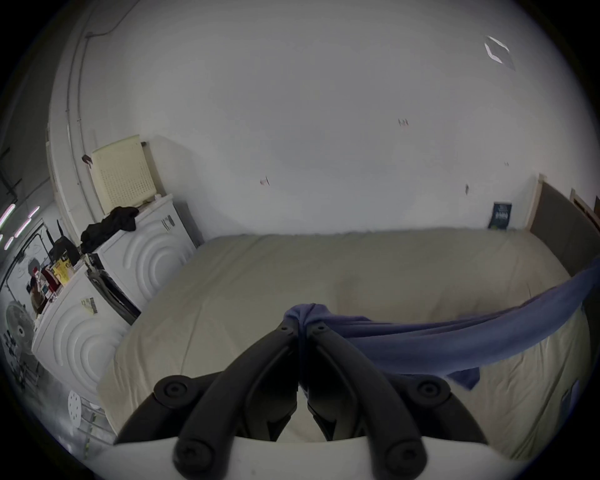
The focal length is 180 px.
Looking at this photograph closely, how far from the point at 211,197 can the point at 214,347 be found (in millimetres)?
822

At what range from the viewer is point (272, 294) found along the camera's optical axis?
55.1 centimetres

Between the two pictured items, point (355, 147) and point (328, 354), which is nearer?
point (328, 354)

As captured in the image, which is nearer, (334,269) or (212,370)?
(212,370)

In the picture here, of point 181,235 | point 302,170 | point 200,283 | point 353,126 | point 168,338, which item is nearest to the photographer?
point 168,338

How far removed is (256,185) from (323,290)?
0.604 metres

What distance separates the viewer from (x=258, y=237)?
0.873m

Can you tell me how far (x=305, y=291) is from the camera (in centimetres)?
53.7

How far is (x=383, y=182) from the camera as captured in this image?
679 millimetres

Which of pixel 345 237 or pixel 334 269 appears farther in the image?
pixel 345 237

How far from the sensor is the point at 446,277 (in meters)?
0.439

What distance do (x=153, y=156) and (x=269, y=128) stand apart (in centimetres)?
91.5

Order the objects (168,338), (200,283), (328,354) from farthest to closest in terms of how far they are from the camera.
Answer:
(200,283), (168,338), (328,354)

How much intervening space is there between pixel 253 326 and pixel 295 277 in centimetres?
21.5

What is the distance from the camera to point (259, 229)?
0.995 metres

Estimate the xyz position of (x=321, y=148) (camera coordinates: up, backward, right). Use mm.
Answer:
(380, -667, 85)

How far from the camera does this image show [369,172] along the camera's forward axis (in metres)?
0.671

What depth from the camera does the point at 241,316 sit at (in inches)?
19.52

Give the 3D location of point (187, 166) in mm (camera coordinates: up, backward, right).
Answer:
(442, -859, -674)

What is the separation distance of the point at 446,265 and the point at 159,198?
1.533 meters

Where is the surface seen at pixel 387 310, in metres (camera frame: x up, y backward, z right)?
(-0.188, -0.418, 0.234)

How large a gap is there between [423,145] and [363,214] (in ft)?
1.358

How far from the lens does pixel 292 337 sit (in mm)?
86
